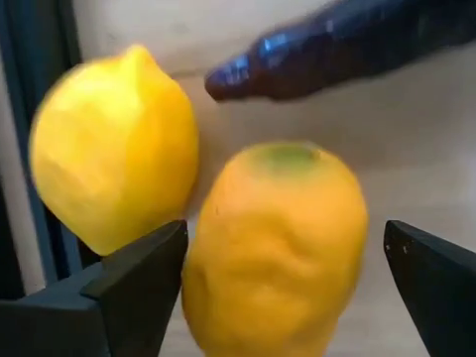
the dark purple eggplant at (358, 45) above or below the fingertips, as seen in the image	above
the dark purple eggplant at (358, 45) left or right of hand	right
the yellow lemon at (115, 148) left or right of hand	left
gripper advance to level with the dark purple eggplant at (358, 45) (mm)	8
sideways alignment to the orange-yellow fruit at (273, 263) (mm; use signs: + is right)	-7
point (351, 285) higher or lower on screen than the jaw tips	lower
